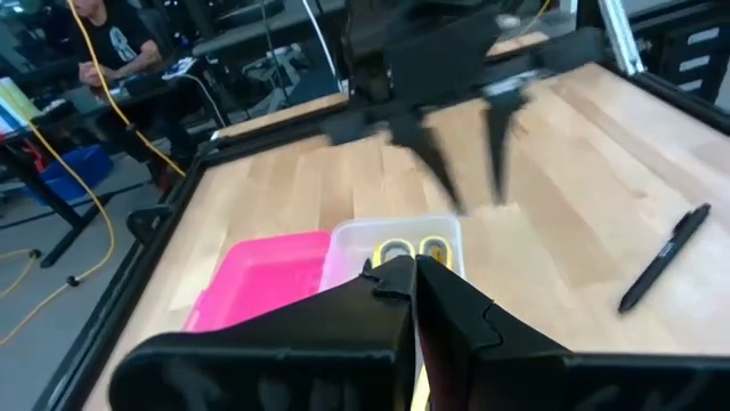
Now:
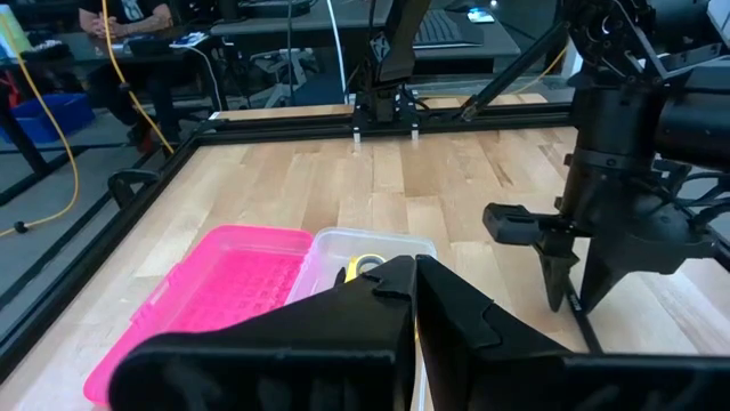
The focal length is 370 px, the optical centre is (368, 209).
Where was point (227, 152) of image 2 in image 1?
[233, 168]
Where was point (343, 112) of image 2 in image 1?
[339, 101]
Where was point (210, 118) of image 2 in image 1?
[211, 138]
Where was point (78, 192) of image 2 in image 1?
[114, 238]
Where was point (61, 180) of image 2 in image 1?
[97, 230]
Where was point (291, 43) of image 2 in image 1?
[272, 44]
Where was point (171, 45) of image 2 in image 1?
[163, 76]
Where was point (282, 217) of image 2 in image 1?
[298, 221]
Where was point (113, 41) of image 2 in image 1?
[110, 87]
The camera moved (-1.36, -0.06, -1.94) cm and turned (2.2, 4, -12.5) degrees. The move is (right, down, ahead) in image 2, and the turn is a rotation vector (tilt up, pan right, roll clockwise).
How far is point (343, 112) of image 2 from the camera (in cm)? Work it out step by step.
Match in image 1: (339, 101)
Lens distortion: small
Without the rotation = (339, 101) rotated by (-2.2, -4, 12.5) degrees = (336, 109)
Disparity in x = 336 − 343 = -7 px, too small to triangulate
Estimated depth ≈ 77.6 cm
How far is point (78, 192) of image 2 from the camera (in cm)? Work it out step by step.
Match in image 1: (114, 238)
Lens distortion: small
Without the rotation = (114, 238) rotated by (-2.2, -4, 12.5) degrees = (72, 192)
Disparity in x = 72 − 78 = -6 px, too small to triangulate
Estimated depth ≈ 227.4 cm
